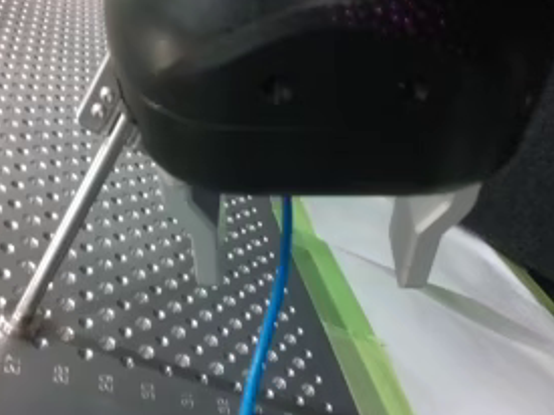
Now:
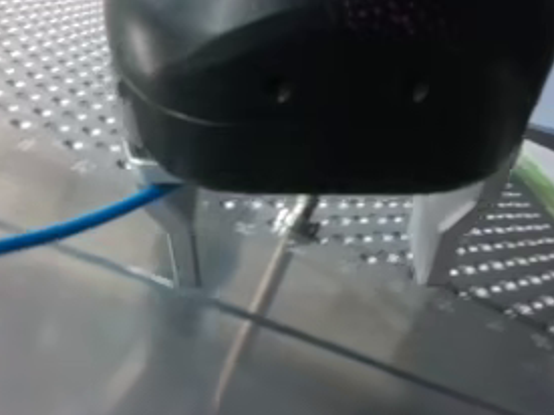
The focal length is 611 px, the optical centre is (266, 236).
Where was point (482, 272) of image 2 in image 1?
[191, 330]
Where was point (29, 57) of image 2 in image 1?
out of view
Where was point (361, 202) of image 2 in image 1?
[91, 264]
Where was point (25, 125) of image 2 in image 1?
out of view
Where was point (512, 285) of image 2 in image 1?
[215, 337]
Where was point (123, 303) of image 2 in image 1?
out of view
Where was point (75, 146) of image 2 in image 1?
out of view
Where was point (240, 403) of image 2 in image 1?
out of view
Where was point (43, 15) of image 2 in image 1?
out of view
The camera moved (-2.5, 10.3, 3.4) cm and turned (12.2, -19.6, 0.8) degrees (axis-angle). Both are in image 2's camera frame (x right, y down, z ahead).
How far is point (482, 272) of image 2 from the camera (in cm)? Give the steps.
In image 1: (191, 330)
Lens distortion: small
Without the rotation = (191, 330) rotated by (-12.2, 19.6, -0.8) degrees = (408, 474)
Disparity in y = 474 - 272 = 202 px
Pixels from centre = 474 - 236 = 238 px
Depth = (focal length * move down - pixels from centre * move ahead) / disparity = (611 * 10.3 - 238 * 3.4) / 202 = (6293.3 - 809.2) / 202 = 5484.1 / 202 = 27.1 cm
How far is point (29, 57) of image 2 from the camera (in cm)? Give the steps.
In image 1: out of view, so can't triangulate
Depth by eye: about 29.8 cm
